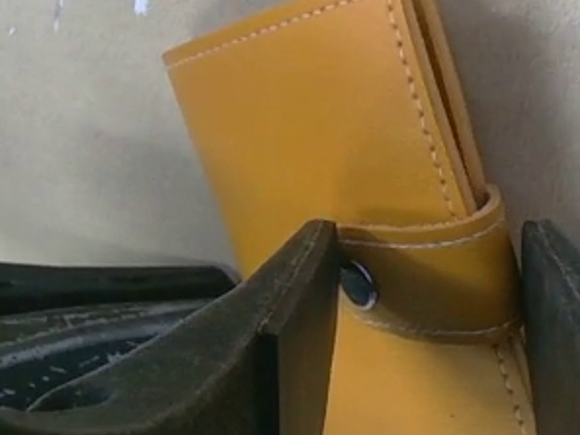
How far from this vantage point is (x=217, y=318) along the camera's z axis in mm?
102

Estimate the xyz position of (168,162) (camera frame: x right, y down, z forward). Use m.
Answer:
(-0.029, -0.014, 0.221)

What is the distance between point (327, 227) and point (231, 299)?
3.6 centimetres

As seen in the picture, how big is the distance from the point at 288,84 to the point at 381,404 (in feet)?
0.21

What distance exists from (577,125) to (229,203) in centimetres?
7.5

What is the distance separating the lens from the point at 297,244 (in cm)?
13.1

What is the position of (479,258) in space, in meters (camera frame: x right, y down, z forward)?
(0.031, 0.007, 0.137)

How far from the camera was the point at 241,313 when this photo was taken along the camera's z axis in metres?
0.10

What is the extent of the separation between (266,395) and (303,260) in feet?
0.12

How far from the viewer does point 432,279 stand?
143mm

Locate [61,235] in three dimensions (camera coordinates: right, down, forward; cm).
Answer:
(-6.5, 0.5, 26.2)

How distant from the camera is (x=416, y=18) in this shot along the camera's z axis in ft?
0.44

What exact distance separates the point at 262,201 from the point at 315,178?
1.8cm

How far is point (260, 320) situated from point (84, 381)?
0.070 feet

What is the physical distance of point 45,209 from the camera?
0.863ft

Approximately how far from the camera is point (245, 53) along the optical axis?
6.43 inches

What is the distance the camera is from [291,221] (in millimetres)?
170

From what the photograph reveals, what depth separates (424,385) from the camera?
158 mm
